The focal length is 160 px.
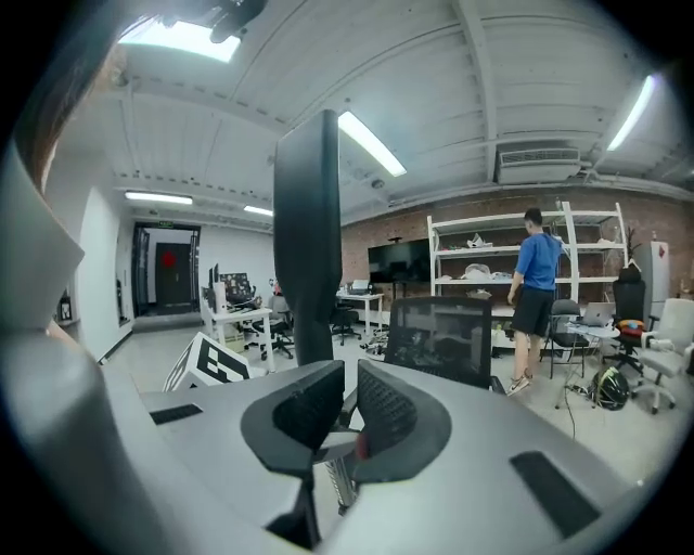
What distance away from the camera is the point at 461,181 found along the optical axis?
2.627 metres

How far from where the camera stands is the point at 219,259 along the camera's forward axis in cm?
412.0

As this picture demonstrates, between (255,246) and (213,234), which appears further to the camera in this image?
(255,246)

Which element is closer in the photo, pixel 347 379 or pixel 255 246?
pixel 347 379

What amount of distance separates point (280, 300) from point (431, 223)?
103.75 inches

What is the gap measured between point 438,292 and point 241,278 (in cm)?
297.0

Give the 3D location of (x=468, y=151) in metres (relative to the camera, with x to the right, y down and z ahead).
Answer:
(1.823, -2.023, 1.813)

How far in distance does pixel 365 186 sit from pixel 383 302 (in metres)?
2.452

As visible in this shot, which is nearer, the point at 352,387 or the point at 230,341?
the point at 352,387

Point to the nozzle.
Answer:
[307, 240]

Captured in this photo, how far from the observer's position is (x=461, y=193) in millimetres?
2532

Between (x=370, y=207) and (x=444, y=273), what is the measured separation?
237.1 cm

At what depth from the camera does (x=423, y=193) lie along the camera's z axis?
306.6 centimetres

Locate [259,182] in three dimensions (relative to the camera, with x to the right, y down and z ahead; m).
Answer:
(-1.787, -1.938, 2.685)

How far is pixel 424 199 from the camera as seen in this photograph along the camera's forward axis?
9.866 ft

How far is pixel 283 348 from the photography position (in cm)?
229.4

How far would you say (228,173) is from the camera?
2198 millimetres

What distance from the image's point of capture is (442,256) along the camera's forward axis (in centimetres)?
258.2
